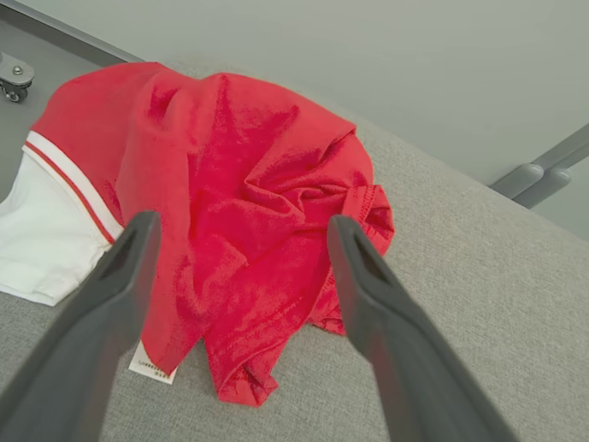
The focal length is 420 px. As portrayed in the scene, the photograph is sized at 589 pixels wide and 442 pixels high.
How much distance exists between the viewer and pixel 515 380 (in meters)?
0.283

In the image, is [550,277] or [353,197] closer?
[353,197]

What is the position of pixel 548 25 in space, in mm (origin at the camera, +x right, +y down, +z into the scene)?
(299, -233, 531)

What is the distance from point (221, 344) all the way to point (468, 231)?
21.5cm

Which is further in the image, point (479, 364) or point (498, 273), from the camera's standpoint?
point (498, 273)

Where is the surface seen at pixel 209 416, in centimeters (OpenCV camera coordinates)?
(-4.2, 9.6, 20.4)

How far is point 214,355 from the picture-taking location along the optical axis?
0.197 m

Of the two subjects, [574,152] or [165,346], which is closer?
[165,346]

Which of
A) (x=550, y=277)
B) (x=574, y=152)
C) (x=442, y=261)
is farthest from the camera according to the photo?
(x=574, y=152)

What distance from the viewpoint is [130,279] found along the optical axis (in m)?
0.079

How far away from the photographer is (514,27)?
540mm

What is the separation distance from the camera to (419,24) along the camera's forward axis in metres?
0.557

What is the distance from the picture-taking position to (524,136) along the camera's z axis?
0.671 m

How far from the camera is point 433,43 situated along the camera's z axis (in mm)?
574

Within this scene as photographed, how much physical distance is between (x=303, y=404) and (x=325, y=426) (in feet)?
0.049

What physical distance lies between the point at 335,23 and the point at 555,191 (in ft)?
1.484

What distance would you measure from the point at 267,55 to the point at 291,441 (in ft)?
1.825

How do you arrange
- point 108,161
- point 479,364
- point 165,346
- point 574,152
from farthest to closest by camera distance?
1. point 574,152
2. point 479,364
3. point 108,161
4. point 165,346

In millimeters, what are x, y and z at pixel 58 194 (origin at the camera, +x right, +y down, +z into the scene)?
(-130, -15, 214)

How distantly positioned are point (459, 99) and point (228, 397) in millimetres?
572

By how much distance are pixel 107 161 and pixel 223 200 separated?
6.6cm

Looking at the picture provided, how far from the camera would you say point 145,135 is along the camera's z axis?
7.28 inches

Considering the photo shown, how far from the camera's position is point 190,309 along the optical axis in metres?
0.184
